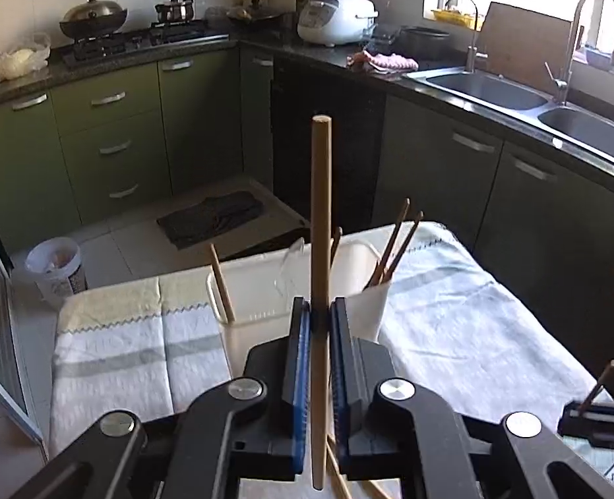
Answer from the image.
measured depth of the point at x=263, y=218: 188.7 cm.
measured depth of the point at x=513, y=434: 6.7 cm.
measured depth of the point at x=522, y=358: 43.7 cm.
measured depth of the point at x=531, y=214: 88.8 cm.
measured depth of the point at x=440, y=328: 48.2 cm.
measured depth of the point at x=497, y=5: 120.5 cm.
